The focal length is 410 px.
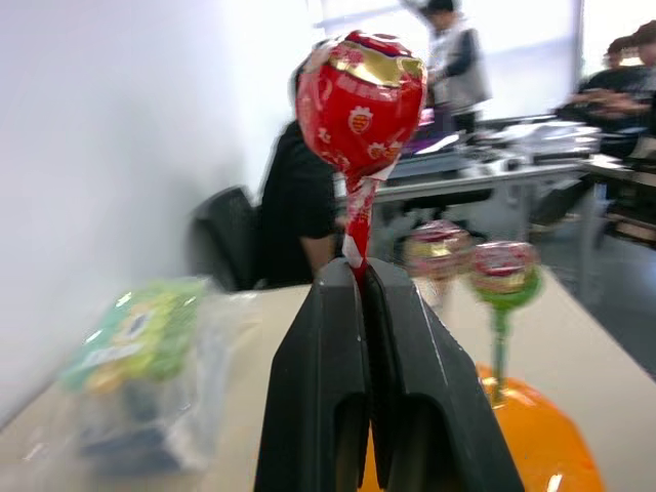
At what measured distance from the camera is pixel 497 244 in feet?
0.606

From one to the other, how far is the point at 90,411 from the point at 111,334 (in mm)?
91

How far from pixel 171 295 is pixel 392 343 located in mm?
551

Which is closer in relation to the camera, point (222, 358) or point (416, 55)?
point (416, 55)

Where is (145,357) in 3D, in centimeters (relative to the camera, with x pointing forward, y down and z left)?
(43.4, 12.0, 19.6)

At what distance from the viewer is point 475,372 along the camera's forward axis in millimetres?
63

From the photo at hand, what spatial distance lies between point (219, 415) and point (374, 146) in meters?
0.486

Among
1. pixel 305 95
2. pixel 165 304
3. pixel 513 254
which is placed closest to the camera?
pixel 305 95

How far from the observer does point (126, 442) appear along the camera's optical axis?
1.388ft

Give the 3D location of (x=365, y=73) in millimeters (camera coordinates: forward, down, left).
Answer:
(88, -38, -8)

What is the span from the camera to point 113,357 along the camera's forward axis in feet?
1.459

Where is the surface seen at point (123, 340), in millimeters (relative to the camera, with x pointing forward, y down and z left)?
(471, 111, 238)

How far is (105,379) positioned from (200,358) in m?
0.105

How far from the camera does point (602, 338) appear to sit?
0.491m

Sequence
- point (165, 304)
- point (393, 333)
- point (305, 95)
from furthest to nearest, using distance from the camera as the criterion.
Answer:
point (165, 304) → point (305, 95) → point (393, 333)

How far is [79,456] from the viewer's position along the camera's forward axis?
43.1 centimetres

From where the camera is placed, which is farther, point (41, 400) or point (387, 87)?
point (41, 400)

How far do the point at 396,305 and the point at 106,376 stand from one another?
45.7 cm

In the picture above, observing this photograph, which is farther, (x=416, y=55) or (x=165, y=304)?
(x=165, y=304)

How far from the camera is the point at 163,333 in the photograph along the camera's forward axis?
474 millimetres

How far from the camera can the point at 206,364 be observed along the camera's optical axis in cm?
50.4

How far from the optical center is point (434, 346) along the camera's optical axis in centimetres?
6.5
